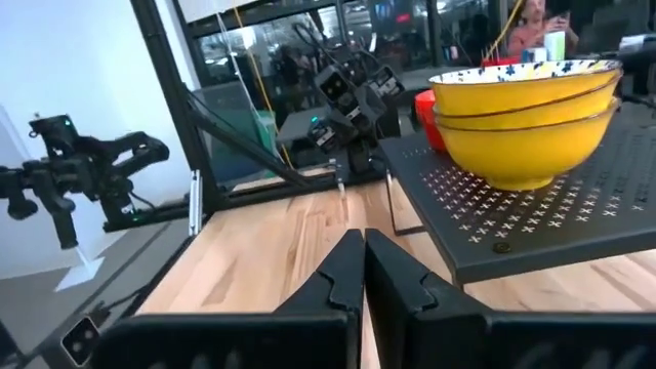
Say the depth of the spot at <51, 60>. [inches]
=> Roughly 85.6 inches.
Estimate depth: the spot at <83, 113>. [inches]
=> Roughly 91.7 inches.
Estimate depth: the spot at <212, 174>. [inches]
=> Roughly 31.0 inches.
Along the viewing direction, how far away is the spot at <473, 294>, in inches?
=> Roughly 14.6 inches.
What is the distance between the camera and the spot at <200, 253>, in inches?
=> Roughly 24.2 inches.
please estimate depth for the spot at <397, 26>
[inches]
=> Roughly 127.9 inches.
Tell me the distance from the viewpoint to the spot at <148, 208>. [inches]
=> Roughly 33.8 inches.
